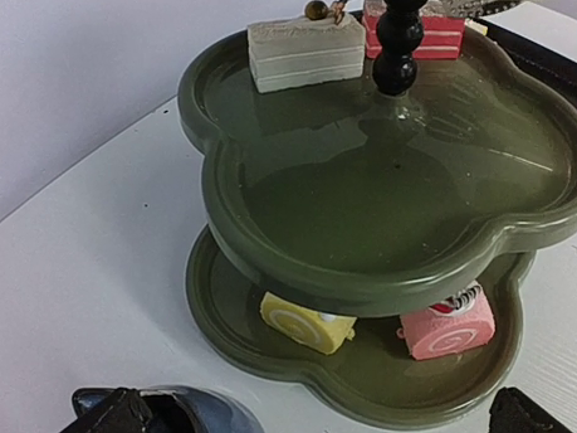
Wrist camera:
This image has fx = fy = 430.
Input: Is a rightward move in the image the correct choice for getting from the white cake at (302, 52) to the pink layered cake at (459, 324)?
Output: yes
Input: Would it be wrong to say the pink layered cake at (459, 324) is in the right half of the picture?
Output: no
